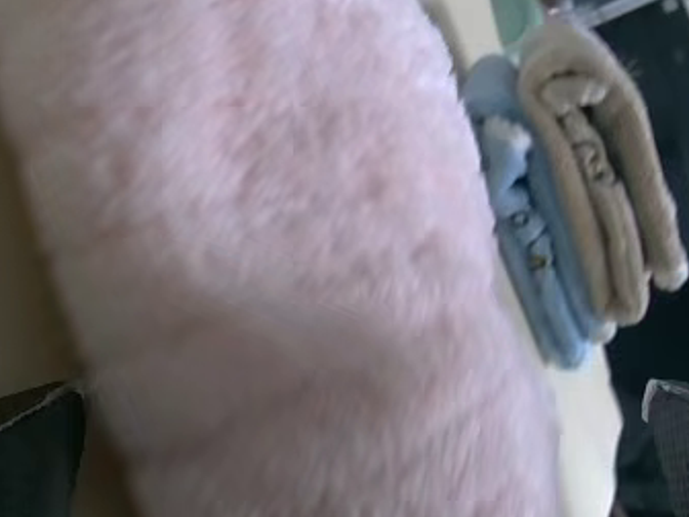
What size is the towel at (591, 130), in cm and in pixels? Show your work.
Real span ~ 14.5 cm
Opposite edges: (553, 21), (647, 288)
Apparent span = sqrt((647 - 553)**2 + (288 - 21)**2) = 283 px
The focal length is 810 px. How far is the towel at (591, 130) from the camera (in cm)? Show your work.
Distance = focal length * real span / apparent span = 810 * 14.5 / 283 = 41.5 cm
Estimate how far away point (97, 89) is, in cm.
8.1
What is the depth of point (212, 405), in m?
0.088
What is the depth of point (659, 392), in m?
0.097
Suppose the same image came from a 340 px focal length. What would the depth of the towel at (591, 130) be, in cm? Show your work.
Distance = focal length * real span / apparent span = 340 * 14.5 / 283 = 17.4 cm
